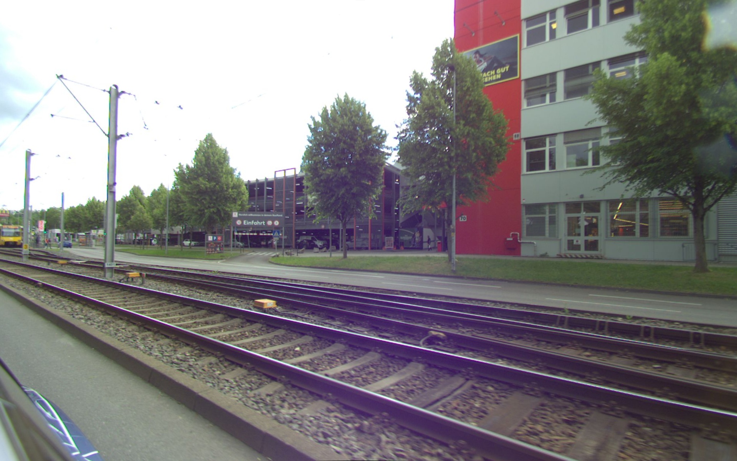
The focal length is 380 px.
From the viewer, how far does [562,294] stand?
12.7 meters

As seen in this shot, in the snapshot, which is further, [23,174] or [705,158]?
[23,174]

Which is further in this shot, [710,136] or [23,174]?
[23,174]

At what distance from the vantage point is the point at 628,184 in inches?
750

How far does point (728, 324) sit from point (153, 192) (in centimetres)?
7238

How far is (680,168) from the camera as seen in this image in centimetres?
1464

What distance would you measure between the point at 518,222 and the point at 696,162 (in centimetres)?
1313

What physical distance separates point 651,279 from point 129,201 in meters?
78.0

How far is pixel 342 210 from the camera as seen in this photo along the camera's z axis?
1048 inches

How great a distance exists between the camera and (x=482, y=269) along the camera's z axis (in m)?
20.8

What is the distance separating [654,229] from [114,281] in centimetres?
2716

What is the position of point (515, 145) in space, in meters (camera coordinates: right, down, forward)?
(10.85, -5.75, 27.15)

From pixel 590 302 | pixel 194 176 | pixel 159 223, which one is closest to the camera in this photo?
pixel 590 302

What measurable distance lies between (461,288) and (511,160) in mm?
16670

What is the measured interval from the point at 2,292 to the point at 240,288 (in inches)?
250

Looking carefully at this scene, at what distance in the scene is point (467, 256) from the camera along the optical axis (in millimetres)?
28512

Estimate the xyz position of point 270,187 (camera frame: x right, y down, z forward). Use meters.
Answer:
(-16.43, -7.11, 67.76)

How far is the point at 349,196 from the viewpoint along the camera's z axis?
26.4 meters

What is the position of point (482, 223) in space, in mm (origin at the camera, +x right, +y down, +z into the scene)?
(8939, -380, 28539)

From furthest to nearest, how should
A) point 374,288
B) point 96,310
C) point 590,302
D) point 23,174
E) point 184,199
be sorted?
point 184,199 > point 23,174 > point 374,288 > point 590,302 > point 96,310

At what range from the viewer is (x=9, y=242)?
59.6 metres

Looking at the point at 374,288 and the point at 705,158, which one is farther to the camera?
the point at 705,158

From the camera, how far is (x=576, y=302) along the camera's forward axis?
10.0 m
